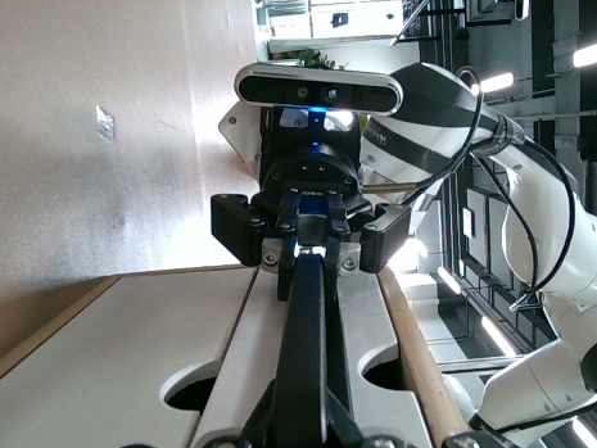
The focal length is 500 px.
camera-nearest of the spot at (32, 54) and the spot at (239, 43): spot at (32, 54)
distance from camera to the spot at (80, 315) (cm): 31.2
farthest of the spot at (442, 408) and the spot at (121, 140): spot at (121, 140)
3D dist the spot at (239, 43) to the spot at (121, 140) (cm): 78.0
depth to the spot at (329, 94) (cm): 29.3
depth reading for the spot at (356, 122) (cm): 33.2
